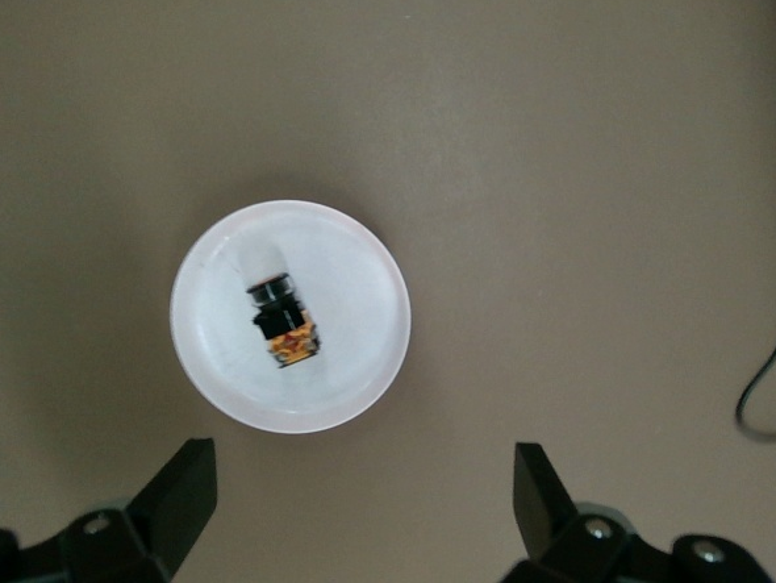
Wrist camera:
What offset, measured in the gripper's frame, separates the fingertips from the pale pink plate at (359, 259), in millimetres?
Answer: 21 millimeters to the left, 40 millimeters up and 239 millimeters forward
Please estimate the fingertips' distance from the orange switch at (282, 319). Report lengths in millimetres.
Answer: Approx. 230 millimeters
